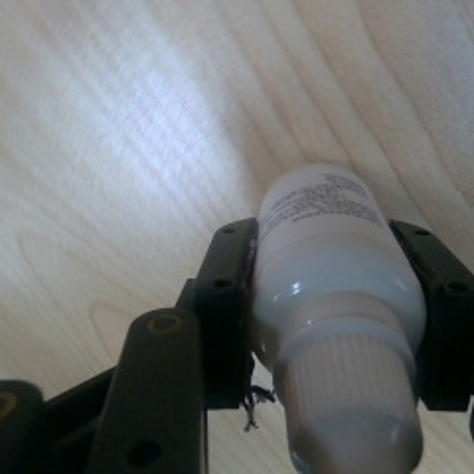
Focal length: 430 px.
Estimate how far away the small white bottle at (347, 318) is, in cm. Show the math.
Physical span ~ 3.1 cm
Edge pixels: (253, 318), (425, 318)
Span in pixels = 425 - 253 = 172 px
Depth = focal length * physical span / span in pixels = 430 * 3.1 / 172 = 7.8 cm
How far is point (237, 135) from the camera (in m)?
0.113
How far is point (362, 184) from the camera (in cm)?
11.6
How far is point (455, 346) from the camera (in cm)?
7.7
